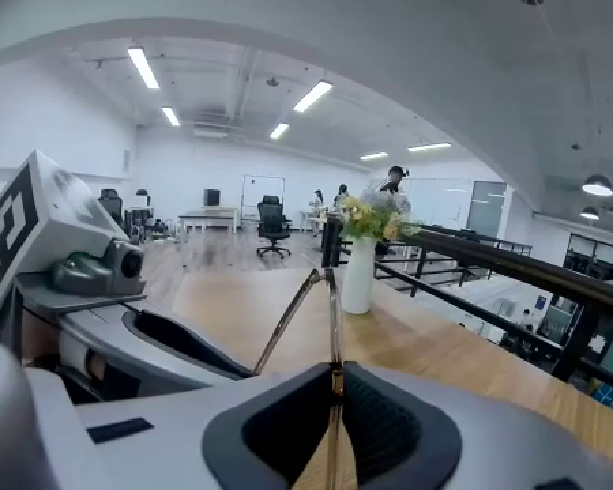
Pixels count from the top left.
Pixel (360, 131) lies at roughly 4.93 metres from the camera.
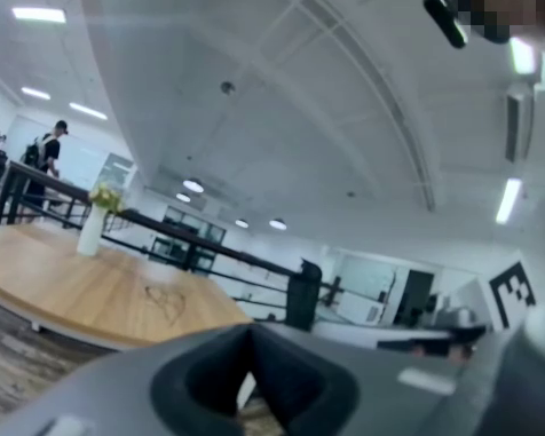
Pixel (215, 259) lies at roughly 6.87 metres from the camera.
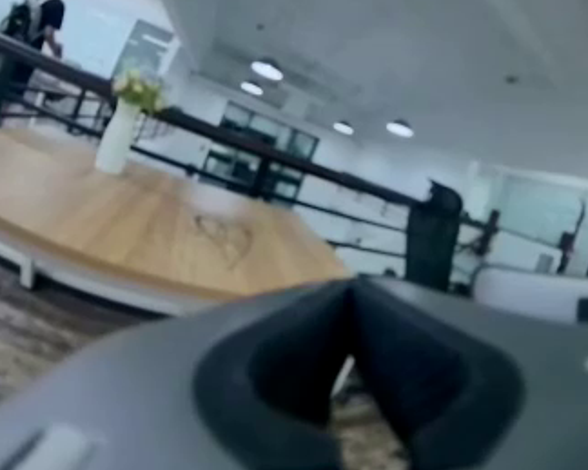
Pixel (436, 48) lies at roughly 3.15 metres from the camera.
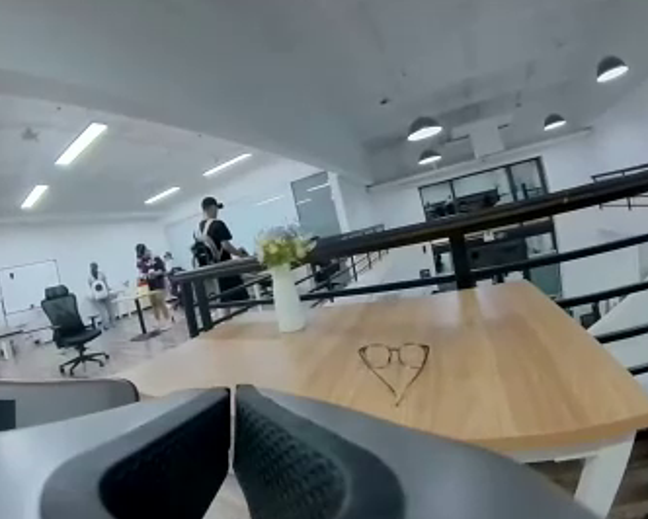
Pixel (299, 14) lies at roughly 2.57 metres from the camera.
